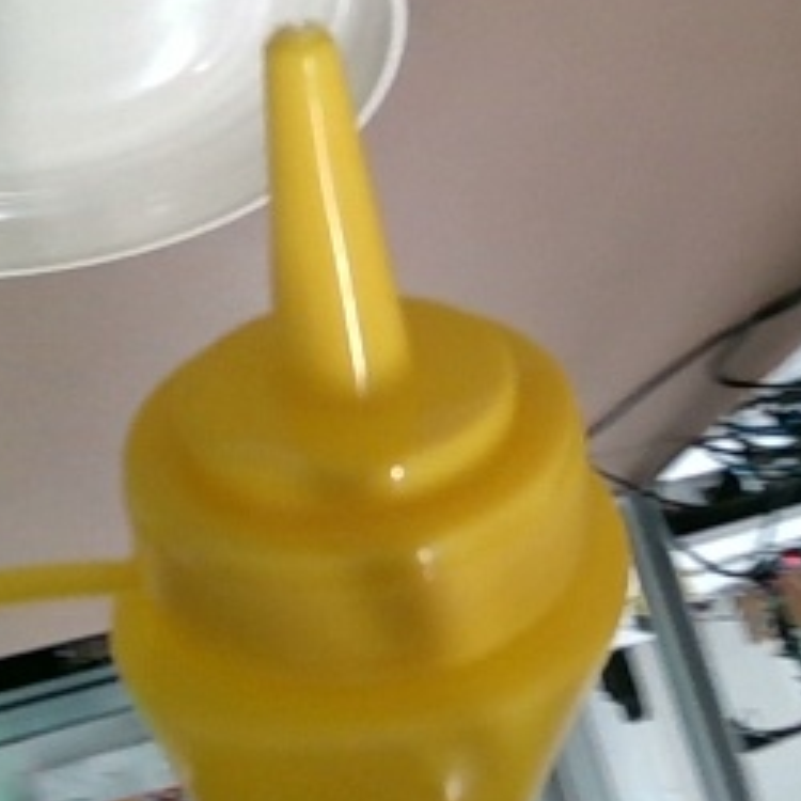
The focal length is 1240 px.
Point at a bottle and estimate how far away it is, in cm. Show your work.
Position in the image: (370, 600)
Opposite edges: (128, 515), (595, 676)
Size in the image = sqrt((595 - 128)^2 + (676 - 515)^2) = 494 px
Physical size ≈ 4.0 cm
Distance = focal length * physical size / size in the image = 1240 * 4.0 / 494 = 10.0 cm
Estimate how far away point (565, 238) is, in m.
0.589
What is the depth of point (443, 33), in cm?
40.0
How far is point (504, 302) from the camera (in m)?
0.648
